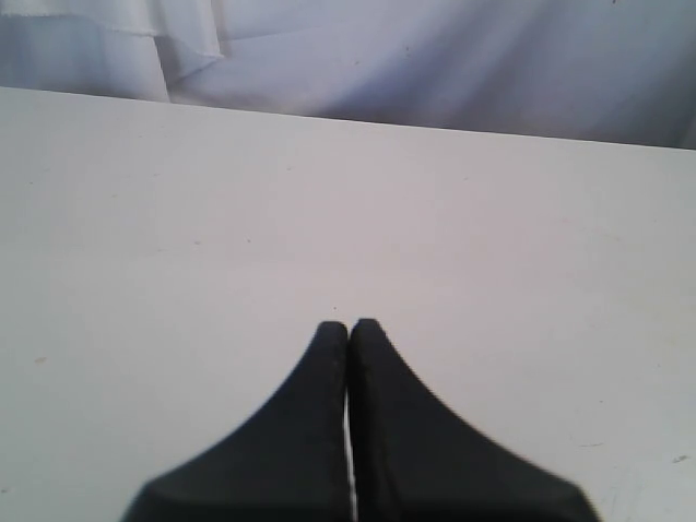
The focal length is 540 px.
depth at point x=149, y=270 = 41.8 centimeters.
point x=550, y=305 distance from viewpoint = 41.1 centimeters.
point x=149, y=380 camera depth = 33.4 centimeters.
closer one (point x=25, y=490, point x=629, y=404) = Point x=25, y=490.
depth to point x=189, y=299 = 39.4 centimeters.
point x=443, y=394 depth estimate = 33.7 centimeters.
